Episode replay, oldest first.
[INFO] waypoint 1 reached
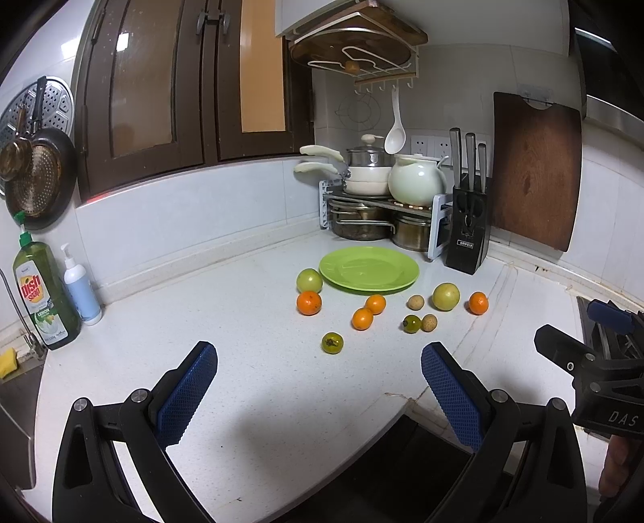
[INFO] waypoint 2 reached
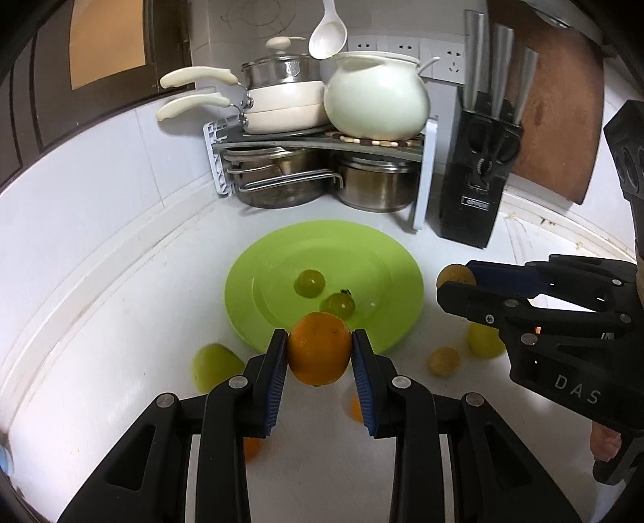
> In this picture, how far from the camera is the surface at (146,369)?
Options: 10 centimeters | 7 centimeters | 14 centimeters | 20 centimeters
20 centimeters
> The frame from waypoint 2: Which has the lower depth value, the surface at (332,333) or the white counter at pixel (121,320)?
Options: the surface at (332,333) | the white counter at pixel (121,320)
the surface at (332,333)
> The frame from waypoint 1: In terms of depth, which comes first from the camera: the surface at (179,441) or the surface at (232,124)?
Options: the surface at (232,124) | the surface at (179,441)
the surface at (179,441)
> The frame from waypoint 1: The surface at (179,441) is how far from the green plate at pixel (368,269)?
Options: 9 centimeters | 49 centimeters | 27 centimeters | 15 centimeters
49 centimeters
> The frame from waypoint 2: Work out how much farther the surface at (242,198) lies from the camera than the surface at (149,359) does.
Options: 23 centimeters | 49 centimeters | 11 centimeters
23 centimeters
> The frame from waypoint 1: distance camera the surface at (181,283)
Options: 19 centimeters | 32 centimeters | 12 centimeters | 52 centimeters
52 centimeters
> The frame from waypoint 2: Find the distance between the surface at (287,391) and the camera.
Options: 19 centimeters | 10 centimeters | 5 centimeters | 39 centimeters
19 centimeters
